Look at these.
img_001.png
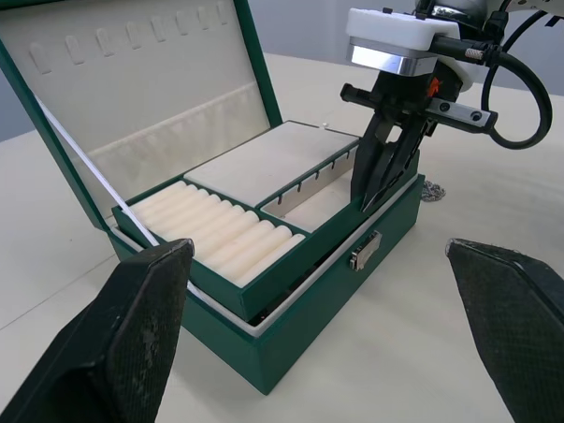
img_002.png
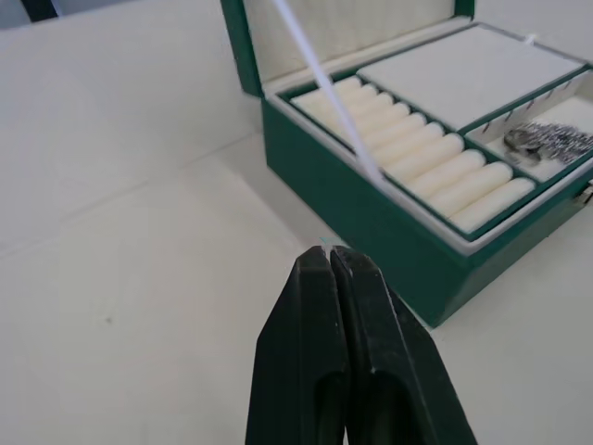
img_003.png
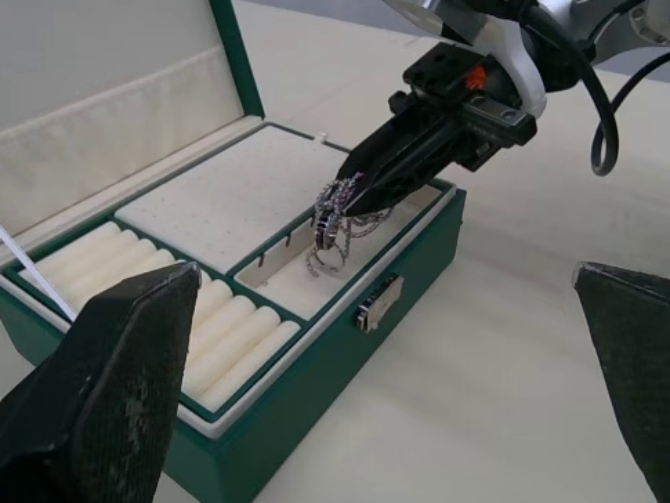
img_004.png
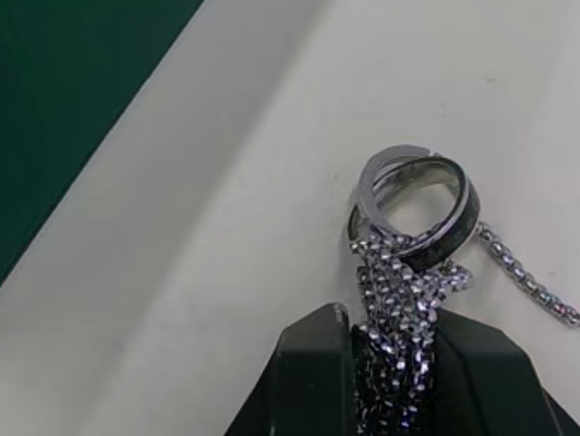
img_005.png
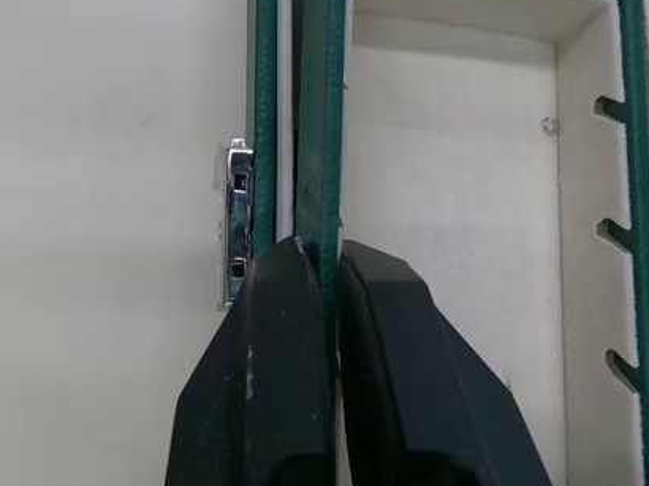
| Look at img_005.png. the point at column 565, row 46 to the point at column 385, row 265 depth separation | 4.1 centimetres. |
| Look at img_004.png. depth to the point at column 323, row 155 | 12.5 centimetres. |
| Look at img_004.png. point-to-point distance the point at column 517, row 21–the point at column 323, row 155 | 5.4 centimetres. |
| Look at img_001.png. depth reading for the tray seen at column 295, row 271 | 22.3 centimetres. |
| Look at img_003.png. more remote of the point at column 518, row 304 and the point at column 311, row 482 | The point at column 518, row 304. |
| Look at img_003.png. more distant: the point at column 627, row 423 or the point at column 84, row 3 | The point at column 84, row 3. |
